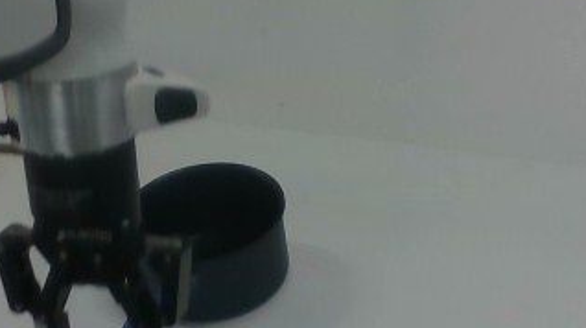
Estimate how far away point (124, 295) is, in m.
0.754
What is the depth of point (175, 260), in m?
0.738
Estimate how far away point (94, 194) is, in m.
0.716
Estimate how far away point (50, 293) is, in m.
0.771
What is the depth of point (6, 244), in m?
0.772
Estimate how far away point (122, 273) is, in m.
0.756
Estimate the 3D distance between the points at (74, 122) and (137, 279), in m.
0.140
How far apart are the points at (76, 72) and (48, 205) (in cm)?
9.4
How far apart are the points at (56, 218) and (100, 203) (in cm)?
3.0
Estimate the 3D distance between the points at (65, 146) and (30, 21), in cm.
9.7
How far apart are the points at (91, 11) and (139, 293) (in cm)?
20.3
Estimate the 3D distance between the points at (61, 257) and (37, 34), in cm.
18.1
